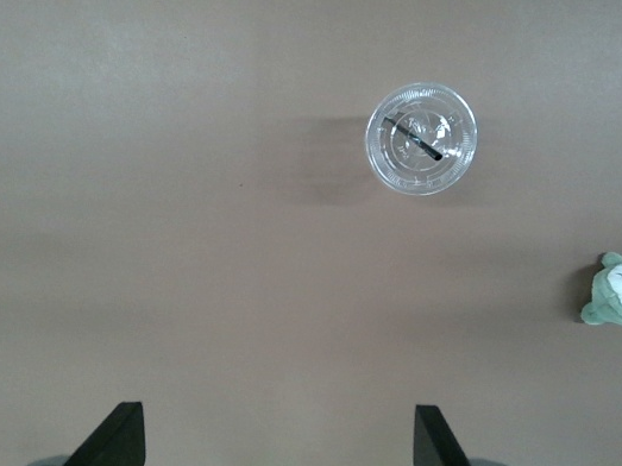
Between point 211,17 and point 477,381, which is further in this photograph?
point 477,381

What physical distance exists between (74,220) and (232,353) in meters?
0.27

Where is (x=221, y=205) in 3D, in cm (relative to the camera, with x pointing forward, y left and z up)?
(57.2, 11.0, 3.4)

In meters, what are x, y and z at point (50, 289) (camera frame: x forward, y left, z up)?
(0.605, 0.345, -0.075)

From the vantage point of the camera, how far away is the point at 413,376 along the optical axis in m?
0.61

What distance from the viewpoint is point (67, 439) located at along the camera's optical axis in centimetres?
65.6

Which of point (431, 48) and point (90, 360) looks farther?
point (90, 360)

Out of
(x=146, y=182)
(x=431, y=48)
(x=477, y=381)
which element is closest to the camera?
(x=431, y=48)

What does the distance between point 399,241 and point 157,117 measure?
0.33 m

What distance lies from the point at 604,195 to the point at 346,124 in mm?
324

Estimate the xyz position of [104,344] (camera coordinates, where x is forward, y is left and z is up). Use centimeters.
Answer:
(62.0, 28.1, -15.1)

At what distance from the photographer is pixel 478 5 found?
51.3 cm

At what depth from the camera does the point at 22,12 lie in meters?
0.53

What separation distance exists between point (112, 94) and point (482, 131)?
0.44 m

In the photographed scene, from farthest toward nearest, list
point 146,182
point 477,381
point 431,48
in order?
1. point 477,381
2. point 146,182
3. point 431,48

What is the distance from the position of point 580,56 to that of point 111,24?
0.54 meters

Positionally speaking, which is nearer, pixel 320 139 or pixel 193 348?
pixel 320 139

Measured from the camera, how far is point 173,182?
1.864 ft

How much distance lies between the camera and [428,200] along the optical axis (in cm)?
56.1

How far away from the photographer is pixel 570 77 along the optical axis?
52.5 centimetres

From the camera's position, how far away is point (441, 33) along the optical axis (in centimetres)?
52.1

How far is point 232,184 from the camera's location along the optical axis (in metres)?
0.57
